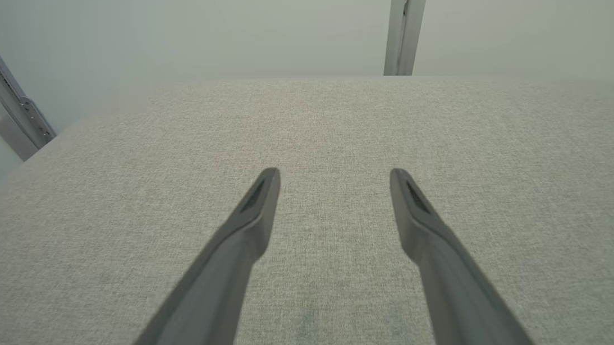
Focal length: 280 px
please estimate depth for the spot at pixel (139, 317)
A) 638 mm
B) 85 mm
C) 166 mm
D) 326 mm
C
Is the spot at pixel (399, 131) or the spot at pixel (297, 308) the nearer one?
A) the spot at pixel (399, 131)
B) the spot at pixel (297, 308)
B
I'd like to know which is nearer the camera: the spot at pixel (351, 96) or the spot at pixel (371, 151).
A) the spot at pixel (351, 96)
B) the spot at pixel (371, 151)
B
Tell me the distance between the camera and the spot at pixel (432, 170).
A) 229 mm
B) 378 mm
A
